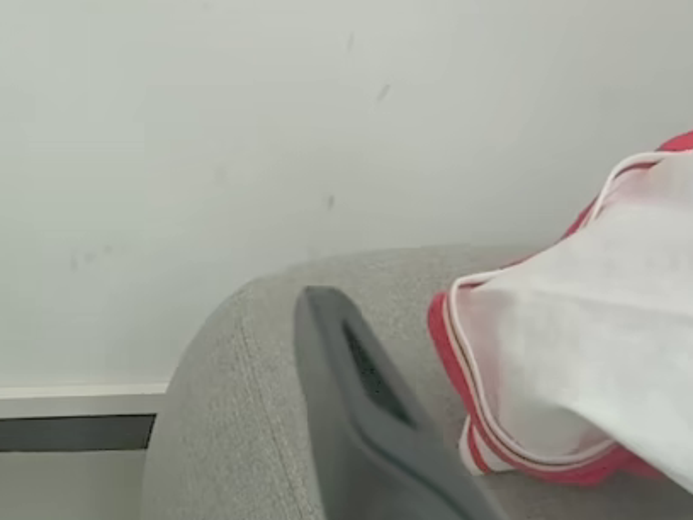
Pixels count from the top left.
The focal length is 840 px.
Depth reading at the spot at (33,476)? About 70.4 cm.
Depth reading at the spot at (615,485)? About 28.9 cm.
Depth reading at the spot at (206,87)? About 60.9 cm.
Depth reading at the spot at (653,430)? About 21.6 cm.
Depth reading at the spot at (41,405)? About 69.1 cm.
Depth reading at the spot at (223,437)? About 35.1 cm.
Is it more than 11 cm from the camera to the spot at (671,468)? yes
how far the spot at (653,430) from the spot at (671,468) About 0.9 cm.
